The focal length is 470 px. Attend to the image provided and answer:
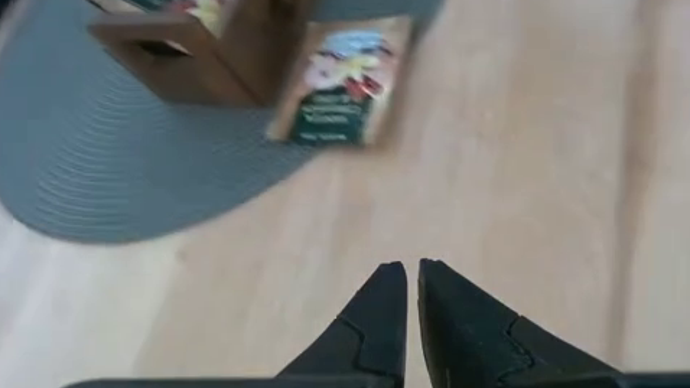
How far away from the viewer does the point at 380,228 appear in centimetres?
19.8

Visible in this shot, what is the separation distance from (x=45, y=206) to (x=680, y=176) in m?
0.32

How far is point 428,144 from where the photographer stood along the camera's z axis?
8.15 inches

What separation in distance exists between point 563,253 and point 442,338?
10.6cm

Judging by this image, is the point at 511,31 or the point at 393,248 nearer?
the point at 393,248

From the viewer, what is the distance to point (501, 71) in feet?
0.69

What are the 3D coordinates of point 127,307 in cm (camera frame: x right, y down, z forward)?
(-10.4, 5.5, 22.9)

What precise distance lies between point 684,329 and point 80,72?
0.37 m

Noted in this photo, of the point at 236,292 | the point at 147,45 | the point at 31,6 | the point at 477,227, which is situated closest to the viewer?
the point at 477,227

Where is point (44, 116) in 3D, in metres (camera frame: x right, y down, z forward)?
(-0.207, -0.054, 0.327)

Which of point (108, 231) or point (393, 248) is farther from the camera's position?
point (108, 231)

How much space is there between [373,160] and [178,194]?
107 mm

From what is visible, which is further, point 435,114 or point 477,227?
point 435,114

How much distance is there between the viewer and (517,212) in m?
0.18

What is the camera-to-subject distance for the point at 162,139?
27.2 centimetres

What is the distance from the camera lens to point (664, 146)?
16.9cm

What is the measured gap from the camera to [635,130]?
176 mm

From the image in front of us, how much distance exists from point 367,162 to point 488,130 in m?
0.06

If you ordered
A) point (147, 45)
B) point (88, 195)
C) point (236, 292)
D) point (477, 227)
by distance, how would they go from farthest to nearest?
point (88, 195), point (147, 45), point (236, 292), point (477, 227)

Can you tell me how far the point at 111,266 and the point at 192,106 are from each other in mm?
98

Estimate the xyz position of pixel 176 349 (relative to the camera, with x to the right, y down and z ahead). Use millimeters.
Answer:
(-74, 69, 209)

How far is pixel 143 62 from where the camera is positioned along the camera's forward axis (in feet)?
0.81

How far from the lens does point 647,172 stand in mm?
168
